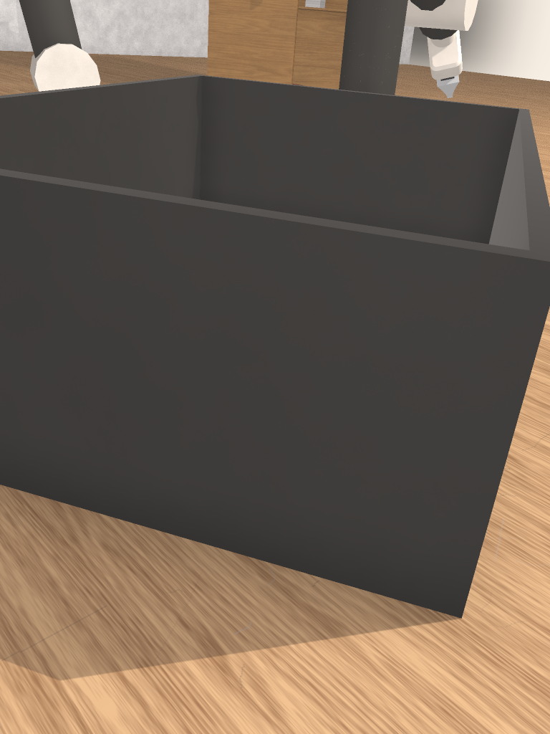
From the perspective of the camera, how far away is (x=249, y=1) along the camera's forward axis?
1.905 m

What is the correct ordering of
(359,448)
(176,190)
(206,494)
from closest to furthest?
(359,448), (206,494), (176,190)

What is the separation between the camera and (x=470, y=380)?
25.5 cm

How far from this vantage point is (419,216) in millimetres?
815

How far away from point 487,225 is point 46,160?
503mm

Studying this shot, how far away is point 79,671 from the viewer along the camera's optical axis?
26.6 cm

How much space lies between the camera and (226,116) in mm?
837

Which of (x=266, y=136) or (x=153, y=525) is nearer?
(x=153, y=525)

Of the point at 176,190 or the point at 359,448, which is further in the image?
the point at 176,190

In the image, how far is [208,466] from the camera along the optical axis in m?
0.314

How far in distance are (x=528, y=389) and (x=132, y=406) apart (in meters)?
0.329

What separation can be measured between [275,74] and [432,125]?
133.7 cm

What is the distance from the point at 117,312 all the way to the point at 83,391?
0.161 ft

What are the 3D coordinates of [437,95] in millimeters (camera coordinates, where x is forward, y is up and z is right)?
(2922, 1192, 716)

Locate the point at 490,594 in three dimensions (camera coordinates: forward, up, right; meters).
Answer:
(0.319, -0.109, 0.103)

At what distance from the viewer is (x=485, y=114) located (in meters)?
0.745

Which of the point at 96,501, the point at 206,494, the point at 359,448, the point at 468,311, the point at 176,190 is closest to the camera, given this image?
the point at 468,311

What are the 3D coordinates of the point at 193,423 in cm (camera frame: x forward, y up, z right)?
(30.6, -2.6, -3.8)

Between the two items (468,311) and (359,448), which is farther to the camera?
(359,448)

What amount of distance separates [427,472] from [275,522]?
7.9 centimetres

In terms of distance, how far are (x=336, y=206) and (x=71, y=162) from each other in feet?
1.167

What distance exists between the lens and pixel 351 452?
28.5 cm

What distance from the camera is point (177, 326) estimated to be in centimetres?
28.6
